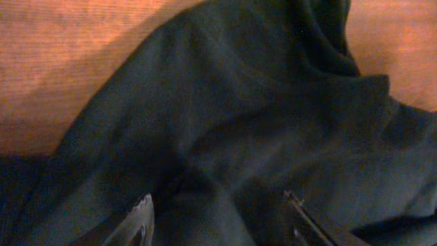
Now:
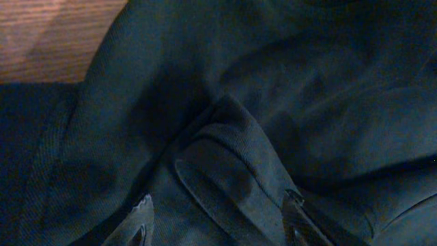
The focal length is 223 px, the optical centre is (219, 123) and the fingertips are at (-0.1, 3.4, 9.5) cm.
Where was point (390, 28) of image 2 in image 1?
[346, 104]
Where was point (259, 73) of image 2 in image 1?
[228, 143]
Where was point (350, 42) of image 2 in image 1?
[313, 115]
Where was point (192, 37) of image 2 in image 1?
[166, 109]
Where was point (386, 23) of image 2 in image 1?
[343, 100]
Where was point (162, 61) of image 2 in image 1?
[136, 134]
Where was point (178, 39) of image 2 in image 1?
[153, 111]
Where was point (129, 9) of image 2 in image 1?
[113, 83]
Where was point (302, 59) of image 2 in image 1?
[268, 130]
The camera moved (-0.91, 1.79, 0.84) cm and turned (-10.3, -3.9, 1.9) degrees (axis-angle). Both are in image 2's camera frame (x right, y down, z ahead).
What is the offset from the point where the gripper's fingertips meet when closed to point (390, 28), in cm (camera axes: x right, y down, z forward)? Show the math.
In image 1: (346, 104)
Lens distortion: small
Without the rotation = (346, 104) rotated by (10.3, 3.9, -1.9) degrees = (370, 56)
Disparity in y = 56 - 28 = 28 px
Pixels from centre = 56 - 123 = -67 px
Depth = (focal length × move down - pixels from centre × move ahead) / disparity = (223 × 1.79 - (-67) × 0.84) / 28 = (399.17 - (-56.28)) / 28 = 455.45 / 28 = 16.3 cm
Right of the camera ≈ 12.7 cm
Down from the camera ≈ -7.0 cm
From the fingertips = (right, down, depth) - fingertips = (12.7, -7.0, 16.3) - (-0.1, 3.4, 9.5) = (12.8, -10.4, 6.8) cm
Between the fingers? no
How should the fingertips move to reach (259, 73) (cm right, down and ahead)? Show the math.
In image 1: (228, 143)
Lens distortion: small
Without the rotation = (228, 143) rotated by (10.3, 3.9, -1.9) degrees = (243, 102)
Disparity in y = 102 - 73 = 29 px
Pixels from centre = 102 - 123 = -21 px
Depth = (focal length × move down - pixels from centre × move ahead) / disparity = (223 × 1.79 - (-21) × 0.84) / 29 = (399.17 - (-17.64)) / 29 = 416.81 / 29 = 14.4 cm
Right of the camera = (x - centre x) × depth / focal length = (259 - 219) × 14.4 / 223 = 2.6 cm
Down from the camera = (y - centre y) × depth / focal length = (73 - 123) × 14.4 / 223 = -3.2 cm
From the fingertips = (right, down, depth) - fingertips = (2.6, -3.2, 14.4) - (-0.1, 3.4, 9.5) = (2.7, -6.6, 4.9) cm
Between the fingers? no
